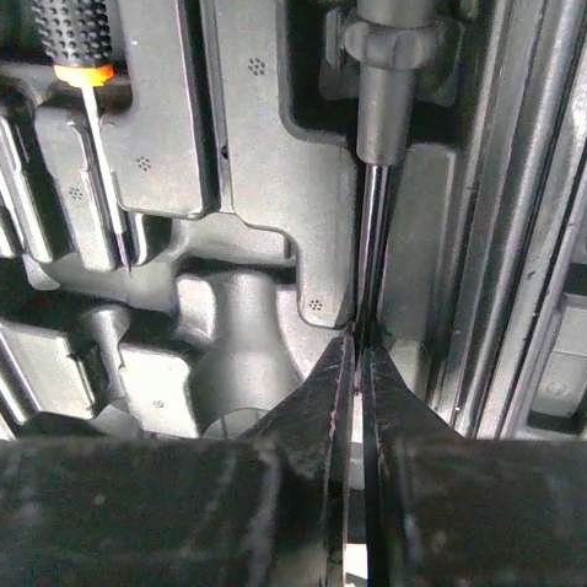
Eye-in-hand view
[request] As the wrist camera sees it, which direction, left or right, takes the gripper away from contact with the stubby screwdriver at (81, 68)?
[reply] Right.
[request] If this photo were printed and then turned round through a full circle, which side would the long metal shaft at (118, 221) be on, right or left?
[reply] Left.
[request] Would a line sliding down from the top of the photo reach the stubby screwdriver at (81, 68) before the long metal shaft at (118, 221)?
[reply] Yes.
